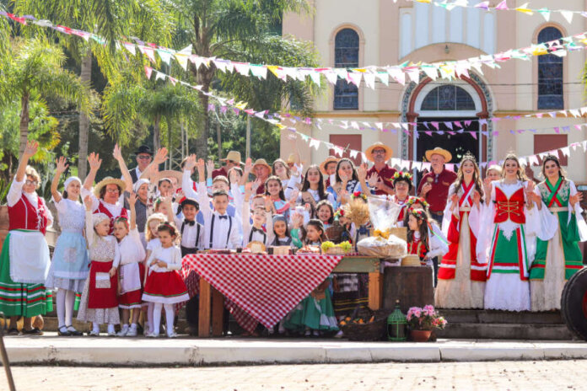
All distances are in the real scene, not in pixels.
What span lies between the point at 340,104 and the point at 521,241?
17.5m

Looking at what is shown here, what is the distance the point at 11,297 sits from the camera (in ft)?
36.1

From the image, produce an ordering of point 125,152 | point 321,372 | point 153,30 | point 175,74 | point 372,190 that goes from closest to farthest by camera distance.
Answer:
point 321,372 < point 372,190 < point 153,30 < point 175,74 < point 125,152

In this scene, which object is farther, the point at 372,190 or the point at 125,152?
the point at 125,152

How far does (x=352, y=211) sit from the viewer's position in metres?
11.9

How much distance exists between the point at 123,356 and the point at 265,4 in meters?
17.1

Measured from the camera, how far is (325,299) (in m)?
11.0

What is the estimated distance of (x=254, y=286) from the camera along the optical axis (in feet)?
35.1

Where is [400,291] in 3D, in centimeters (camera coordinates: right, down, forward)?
(120, 108, 1053)

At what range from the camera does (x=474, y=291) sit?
12.0 m

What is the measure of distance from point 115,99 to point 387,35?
8.82 m

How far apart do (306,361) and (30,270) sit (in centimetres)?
401

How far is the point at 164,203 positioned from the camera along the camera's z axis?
11.7m

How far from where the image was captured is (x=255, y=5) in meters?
24.5

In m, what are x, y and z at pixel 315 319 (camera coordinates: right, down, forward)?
(0.25, 1.46, 10.95)

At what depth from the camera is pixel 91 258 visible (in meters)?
11.1

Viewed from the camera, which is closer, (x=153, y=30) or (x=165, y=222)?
(x=165, y=222)

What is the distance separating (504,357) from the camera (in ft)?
30.0

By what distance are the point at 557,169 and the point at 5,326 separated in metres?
7.08

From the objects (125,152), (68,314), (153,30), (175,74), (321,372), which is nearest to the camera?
(321,372)

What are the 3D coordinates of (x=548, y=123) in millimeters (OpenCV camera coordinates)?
(7772, -2197, 28453)

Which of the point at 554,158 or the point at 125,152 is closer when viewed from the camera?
the point at 554,158

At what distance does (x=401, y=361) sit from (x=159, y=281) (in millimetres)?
3207
